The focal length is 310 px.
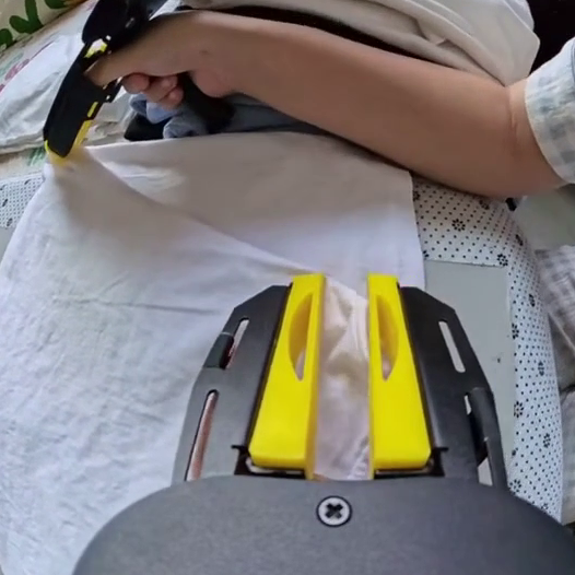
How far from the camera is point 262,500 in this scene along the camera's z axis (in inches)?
1.98

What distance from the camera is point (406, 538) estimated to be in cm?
4.0

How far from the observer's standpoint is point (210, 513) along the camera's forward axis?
1.93 inches

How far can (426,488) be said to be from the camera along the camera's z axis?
4.7cm

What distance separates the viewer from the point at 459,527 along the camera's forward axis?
3.9 cm

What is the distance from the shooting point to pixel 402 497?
0.046m

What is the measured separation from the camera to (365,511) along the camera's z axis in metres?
0.046

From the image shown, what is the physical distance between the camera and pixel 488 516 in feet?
0.129
